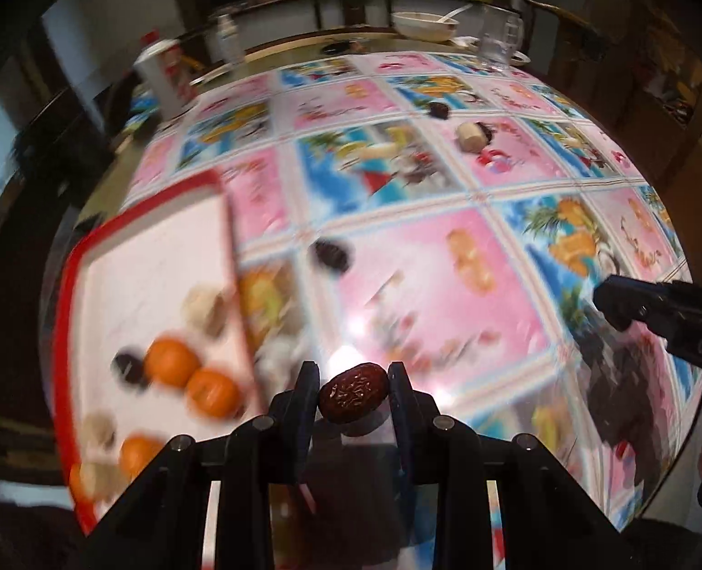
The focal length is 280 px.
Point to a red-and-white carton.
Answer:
(162, 75)

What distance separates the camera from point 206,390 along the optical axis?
13.0 cm

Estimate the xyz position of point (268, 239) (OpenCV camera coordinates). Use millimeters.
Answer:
(-63, -35, 207)

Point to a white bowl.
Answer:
[423, 24]

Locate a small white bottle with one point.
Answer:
[229,38]

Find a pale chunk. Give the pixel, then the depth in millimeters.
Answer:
(468,137), 226 millimeters

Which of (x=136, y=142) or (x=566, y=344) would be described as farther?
(x=136, y=142)

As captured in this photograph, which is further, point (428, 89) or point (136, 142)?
point (136, 142)

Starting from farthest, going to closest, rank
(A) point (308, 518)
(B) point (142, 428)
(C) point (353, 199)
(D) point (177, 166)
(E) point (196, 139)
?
(E) point (196, 139)
(D) point (177, 166)
(C) point (353, 199)
(B) point (142, 428)
(A) point (308, 518)

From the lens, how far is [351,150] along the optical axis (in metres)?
0.251

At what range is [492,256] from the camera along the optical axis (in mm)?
188

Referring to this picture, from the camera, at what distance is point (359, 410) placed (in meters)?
0.101

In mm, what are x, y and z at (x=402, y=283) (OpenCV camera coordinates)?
(34, -1, 183)

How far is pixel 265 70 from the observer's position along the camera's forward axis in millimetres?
410

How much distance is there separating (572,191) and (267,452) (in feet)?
1.103

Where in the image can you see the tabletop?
(447,280)

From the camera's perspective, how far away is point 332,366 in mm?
162

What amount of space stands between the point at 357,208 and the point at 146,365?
0.189 metres

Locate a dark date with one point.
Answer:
(127, 366)

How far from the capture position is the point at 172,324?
17.6 cm

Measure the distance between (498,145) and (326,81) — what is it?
0.880 feet

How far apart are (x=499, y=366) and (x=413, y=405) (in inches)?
3.97

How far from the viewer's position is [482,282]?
17.9cm
